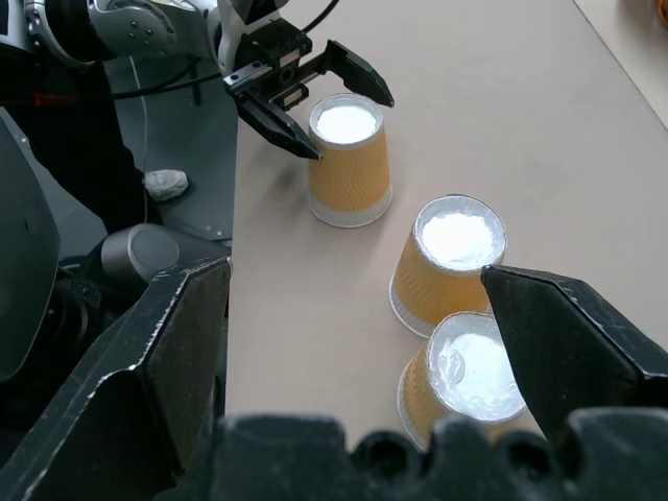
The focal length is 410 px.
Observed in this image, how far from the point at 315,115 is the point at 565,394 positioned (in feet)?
0.835

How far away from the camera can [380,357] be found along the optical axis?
0.954 feet

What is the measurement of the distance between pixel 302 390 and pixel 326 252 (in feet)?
0.368

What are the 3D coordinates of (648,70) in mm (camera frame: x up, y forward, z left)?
(197, 446, -353)

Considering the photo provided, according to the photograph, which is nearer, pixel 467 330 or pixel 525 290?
pixel 525 290

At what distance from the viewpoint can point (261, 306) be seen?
1.036 feet

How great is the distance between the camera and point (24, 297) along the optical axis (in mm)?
278

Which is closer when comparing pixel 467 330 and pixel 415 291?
pixel 467 330

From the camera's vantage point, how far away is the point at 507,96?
43.4 centimetres

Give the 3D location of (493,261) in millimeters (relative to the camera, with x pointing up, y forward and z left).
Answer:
(-7, 236, -95)

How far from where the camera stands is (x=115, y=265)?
448 mm

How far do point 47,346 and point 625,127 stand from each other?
57.7cm

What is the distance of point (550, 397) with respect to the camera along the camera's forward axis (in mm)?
77

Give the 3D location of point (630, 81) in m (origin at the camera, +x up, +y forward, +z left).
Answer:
(0.180, 0.436, -0.327)

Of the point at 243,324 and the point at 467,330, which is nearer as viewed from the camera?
the point at 467,330

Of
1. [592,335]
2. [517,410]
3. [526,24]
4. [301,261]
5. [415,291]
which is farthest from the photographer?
[526,24]

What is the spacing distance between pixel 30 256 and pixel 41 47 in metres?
0.187

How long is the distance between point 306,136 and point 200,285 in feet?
0.737

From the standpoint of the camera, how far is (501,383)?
19.9 cm

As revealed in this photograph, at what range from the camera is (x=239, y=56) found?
307 mm

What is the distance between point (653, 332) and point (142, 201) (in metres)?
1.149

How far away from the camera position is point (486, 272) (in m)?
0.100

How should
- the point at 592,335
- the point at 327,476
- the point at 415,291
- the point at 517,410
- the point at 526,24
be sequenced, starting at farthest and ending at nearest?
the point at 526,24
the point at 415,291
the point at 517,410
the point at 592,335
the point at 327,476
